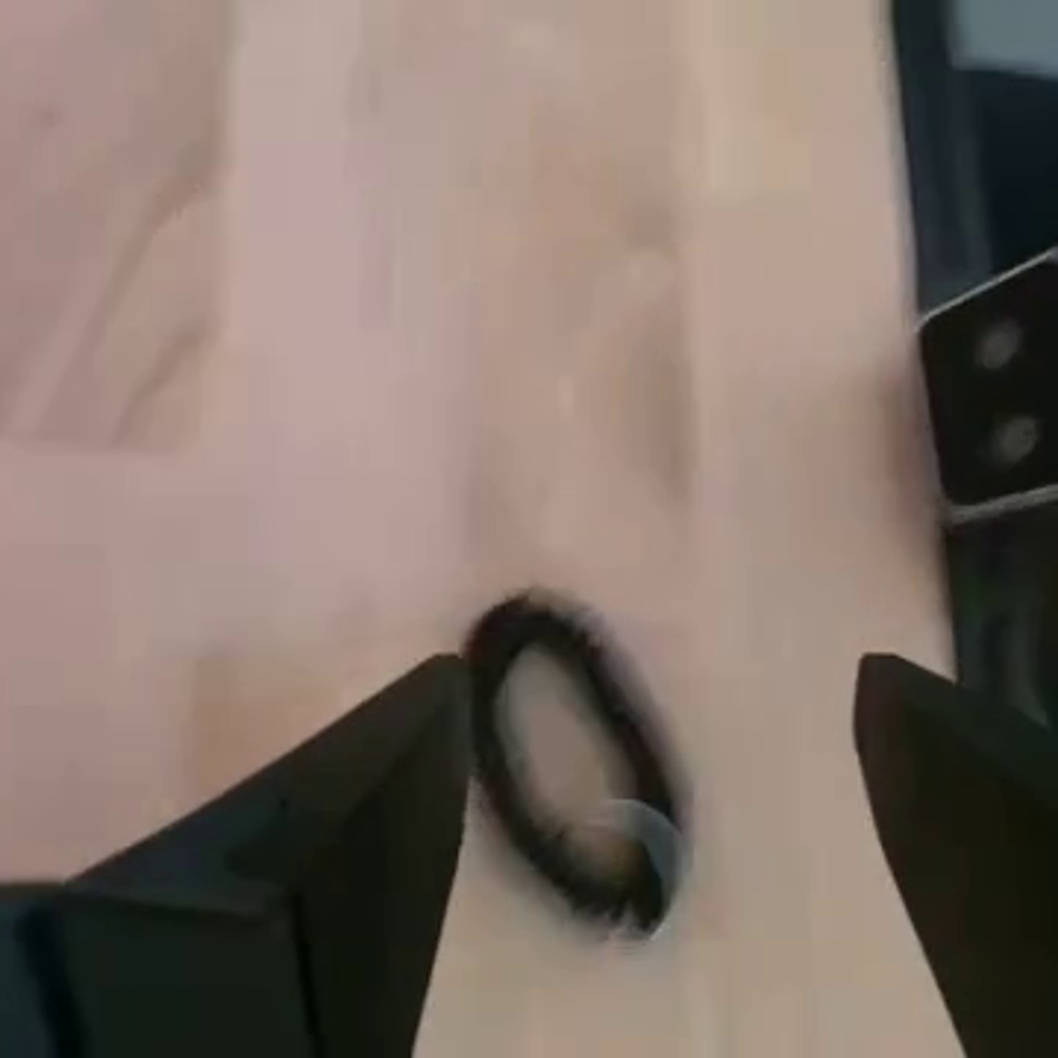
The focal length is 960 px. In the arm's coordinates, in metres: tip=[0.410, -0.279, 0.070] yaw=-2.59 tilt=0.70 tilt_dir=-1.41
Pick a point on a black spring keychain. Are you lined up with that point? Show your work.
Black spring keychain: at (574, 756)
Where the gripper would land if lowered straight down: (530, 746)
Gap right in the picture ≈ 0.008 m
Gap up in the picture ≈ -0.002 m
Picture right, in the arm's axes = (cos(yaw), sin(yaw)) = (cos(-2.59), sin(-2.59)) = (-0.852, -0.524)
Picture up, in the arm's axes = (-sin(yaw), cos(yaw)) = (0.524, -0.852)
Move = gap right × picture right + gap up × picture up = 0.008 × (-0.852, -0.524) + (-0.002) × (0.524, -0.852) = (-0.008, -0.002) m
Target = tip + move = (0.410, -0.279) + (-0.008, -0.002) = (0.402, -0.281) m
Length of the move = √((-0.008)² + (-0.002)²) = 0.008 m
Lined up (within 0.02 m)? 0.008 < 0.02, so yes
